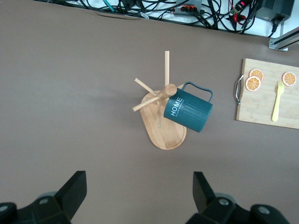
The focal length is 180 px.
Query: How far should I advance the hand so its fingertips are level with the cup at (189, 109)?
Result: Something like 25.1 centimetres.
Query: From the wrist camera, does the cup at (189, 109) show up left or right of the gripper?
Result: Easy: right.
